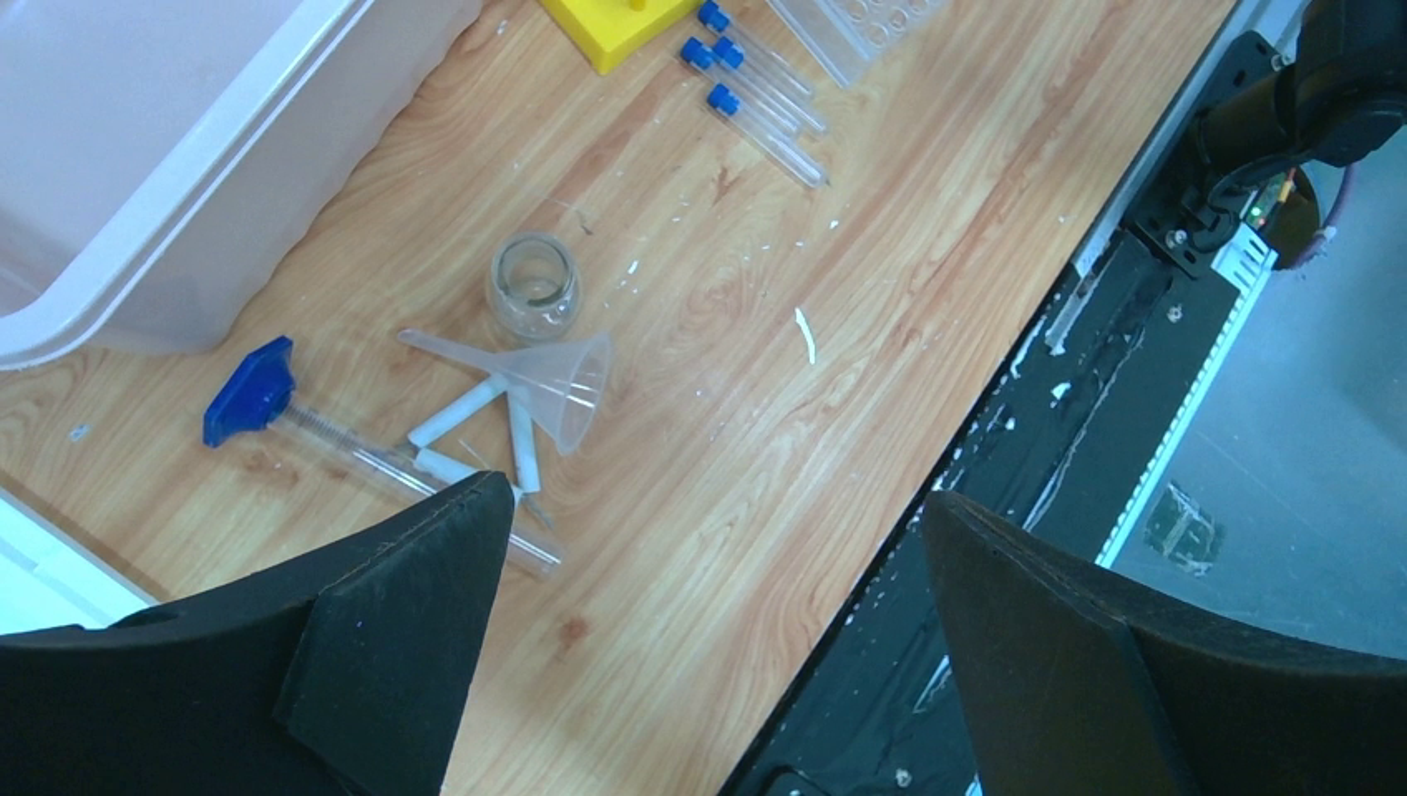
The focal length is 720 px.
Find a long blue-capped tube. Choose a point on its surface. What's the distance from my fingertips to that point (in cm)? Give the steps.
Where the fingertips would meet: at (712, 494), depth ≈ 14.9 cm
Long blue-capped tube: at (774, 141), depth ≈ 42.5 cm
Ahead = object depth - fingertip depth = 42.5 - 14.9 = 27.6 cm
Right of the fingertips ≈ 3.5 cm
Down from the fingertips ≈ -17.5 cm
Distance = sqrt(ahead^2 + right^2 + down^2) = sqrt(27.6^2 + 3.5^2 + (-17.5)^2) = 32.9 cm
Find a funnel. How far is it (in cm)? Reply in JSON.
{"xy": [555, 372], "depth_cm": 34.9}
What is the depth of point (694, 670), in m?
0.384
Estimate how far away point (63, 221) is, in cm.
33.1
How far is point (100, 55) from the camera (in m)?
0.342
